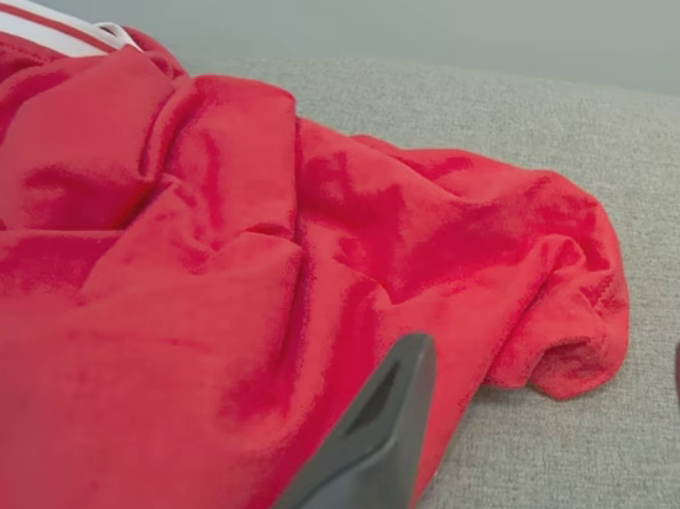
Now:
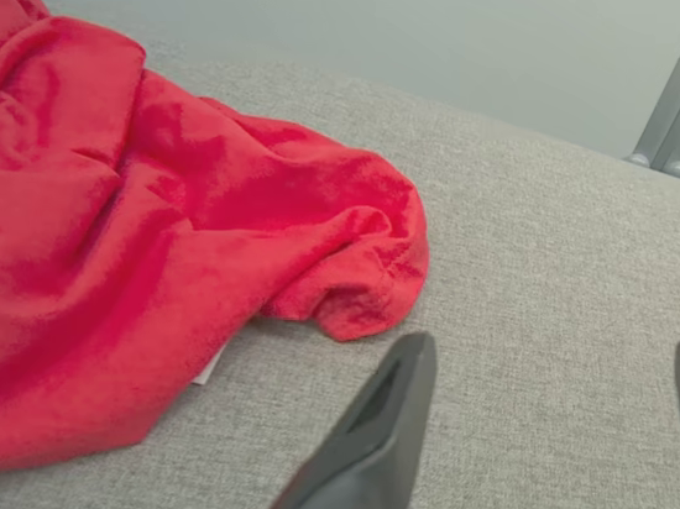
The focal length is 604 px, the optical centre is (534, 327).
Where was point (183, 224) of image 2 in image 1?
[378, 294]
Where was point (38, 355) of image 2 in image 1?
[277, 484]
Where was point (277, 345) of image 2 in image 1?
[496, 414]
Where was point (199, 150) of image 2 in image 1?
[374, 202]
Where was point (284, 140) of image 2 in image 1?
[450, 170]
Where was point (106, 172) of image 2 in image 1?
[291, 248]
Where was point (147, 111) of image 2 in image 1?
[311, 166]
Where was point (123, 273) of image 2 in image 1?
[336, 367]
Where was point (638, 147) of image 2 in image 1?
out of view
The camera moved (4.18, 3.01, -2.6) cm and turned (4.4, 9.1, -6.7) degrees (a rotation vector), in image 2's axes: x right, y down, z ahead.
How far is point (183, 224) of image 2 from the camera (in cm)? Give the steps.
Same point in image 1: (378, 294)
Lens distortion: small
Without the rotation = (378, 294) rotated by (-4.4, -9.1, 6.7) degrees = (274, 315)
Disparity in x = 274 - 183 = 91 px
Pixels from centre = 274 - 534 = -260 px
Depth = (focal length * move right - pixels from centre * move ahead) / disparity = (604 * 4.18 - (-260) * (-2.6)) / 91 = (2524.72 - 676) / 91 = 1848.72 / 91 = 20.3 cm
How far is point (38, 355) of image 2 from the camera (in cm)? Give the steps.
Same point in image 1: (277, 484)
Lens distortion: too large to triangulate
Depth: about 14.7 cm
